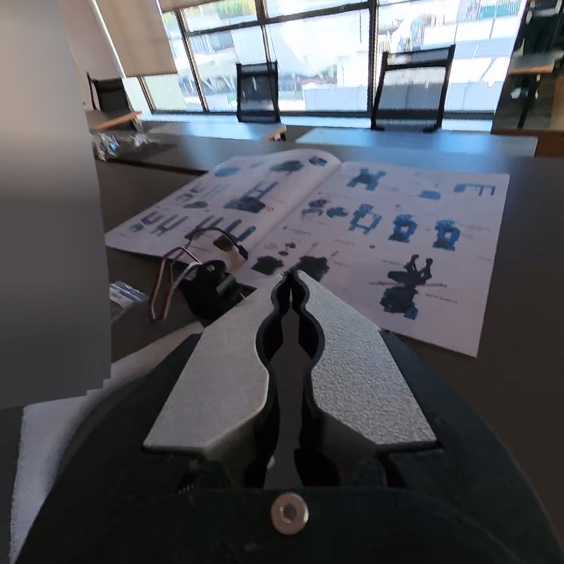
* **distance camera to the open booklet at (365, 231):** 0.309 metres
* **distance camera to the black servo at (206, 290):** 0.217 metres
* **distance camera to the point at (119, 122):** 2.793 metres
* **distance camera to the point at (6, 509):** 0.159 metres
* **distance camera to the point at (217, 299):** 0.218 metres
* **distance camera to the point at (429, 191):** 0.351 metres
